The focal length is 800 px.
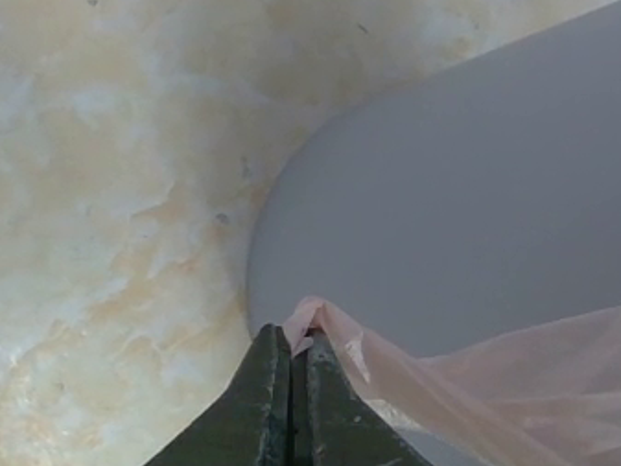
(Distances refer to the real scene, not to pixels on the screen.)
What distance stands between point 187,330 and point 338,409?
268 millimetres

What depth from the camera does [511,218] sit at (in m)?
0.19

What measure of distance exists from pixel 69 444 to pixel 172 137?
0.464 ft

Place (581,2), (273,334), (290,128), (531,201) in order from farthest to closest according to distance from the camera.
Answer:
(581,2) → (290,128) → (531,201) → (273,334)

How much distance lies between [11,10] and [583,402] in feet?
0.91

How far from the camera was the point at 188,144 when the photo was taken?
357 mm

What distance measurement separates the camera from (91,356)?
34.3 centimetres

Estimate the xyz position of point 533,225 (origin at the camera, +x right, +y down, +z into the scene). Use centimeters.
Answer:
(5.1, -0.2, 18.6)

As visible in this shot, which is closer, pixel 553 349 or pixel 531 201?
pixel 553 349

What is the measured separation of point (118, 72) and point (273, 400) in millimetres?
268

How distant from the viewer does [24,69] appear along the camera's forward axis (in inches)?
12.88

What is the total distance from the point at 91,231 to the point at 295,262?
91 millimetres

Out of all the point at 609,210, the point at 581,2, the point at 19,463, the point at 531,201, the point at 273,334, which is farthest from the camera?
the point at 581,2

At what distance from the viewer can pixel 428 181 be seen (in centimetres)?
23.9

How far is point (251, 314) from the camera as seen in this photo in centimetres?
36.4

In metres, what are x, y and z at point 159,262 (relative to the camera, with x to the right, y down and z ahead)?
(-0.067, 0.013, 0.354)

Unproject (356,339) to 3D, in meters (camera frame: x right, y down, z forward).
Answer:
(0.009, 0.020, 0.150)

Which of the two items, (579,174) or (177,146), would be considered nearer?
(579,174)

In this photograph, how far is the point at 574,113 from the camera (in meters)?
0.19

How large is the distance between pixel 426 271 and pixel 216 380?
0.564ft

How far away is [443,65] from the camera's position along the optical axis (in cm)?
40.9

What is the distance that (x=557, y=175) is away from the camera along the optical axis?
182 mm
